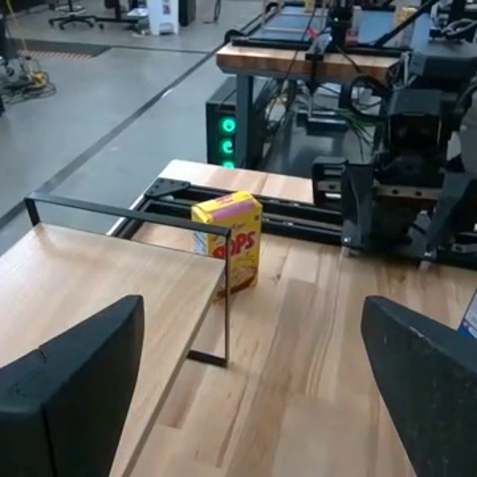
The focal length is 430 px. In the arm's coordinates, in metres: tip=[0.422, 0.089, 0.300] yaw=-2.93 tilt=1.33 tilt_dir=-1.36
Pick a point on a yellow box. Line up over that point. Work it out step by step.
Yellow box: at (233, 211)
Spot straight below the gripper: below the picture
Gap right in the picture ≈ 0.002 m
Gap up in the picture ≈ 0.341 m
Picture right, in the arm's axes = (cos(yaw), sin(yaw)) = (cos(-2.93), sin(-2.93)) = (-0.978, -0.210)
Picture up, in the arm's axes = (-sin(yaw), cos(yaw)) = (0.210, -0.978)
Move = gap right × picture right + gap up × picture up = 0.002 × (-0.978, -0.210) + 0.341 × (0.210, -0.978) = (0.070, -0.334) m
Target = tip + move = (0.422, 0.089) + (0.070, -0.334) = (0.492, -0.245) m
Length of the move = √(0.070² + (-0.334)²) = 0.341 m
Lined up before the move (within 0.02 m)? 0.341 ≥ 0.02, so no
